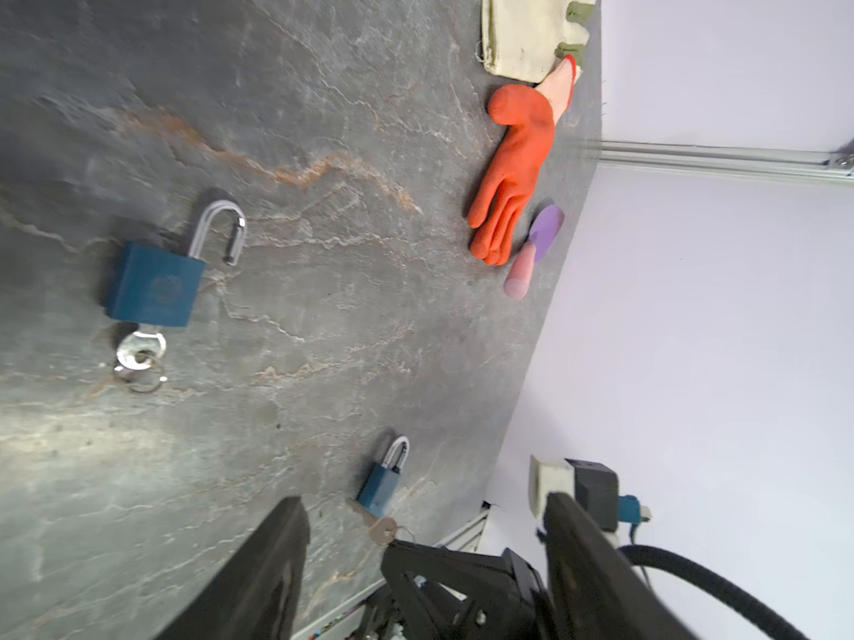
After rotating the image 180 degrees, is the blue padlock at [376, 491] on the right or left of the orange glove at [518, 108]?
Answer:
Right
After releasing the blue padlock, which way in the camera image should the wrist move to get to the orange glove, left or right?
Answer:
Right
